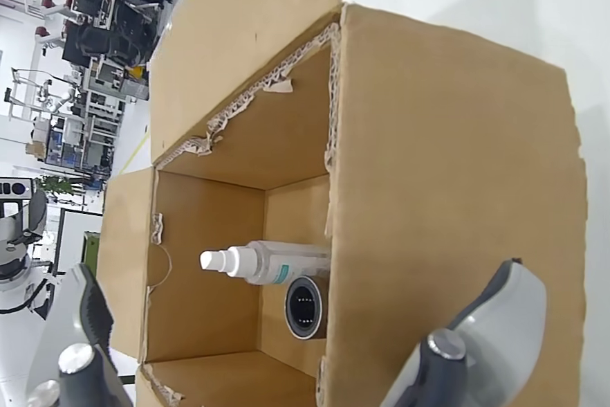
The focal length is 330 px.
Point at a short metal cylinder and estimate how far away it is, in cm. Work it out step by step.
Position in the image: (306, 310)
Endpoints: (306, 277), (306, 339)
Size in the image = 339 - 277 = 62 px
Physical size ≈ 5.5 cm
Depth = focal length × physical size / size in the image = 330 × 5.5 / 62 = 29.3 cm
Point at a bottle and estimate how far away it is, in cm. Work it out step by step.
Position in the image: (260, 261)
Endpoints: (265, 241), (265, 284)
Size in the image = 284 - 241 = 43 px
Physical size ≈ 3.8 cm
Depth = focal length × physical size / size in the image = 330 × 3.8 / 43 = 29.2 cm
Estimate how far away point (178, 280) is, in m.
0.397
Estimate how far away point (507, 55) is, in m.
0.133
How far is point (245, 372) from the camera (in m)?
0.360
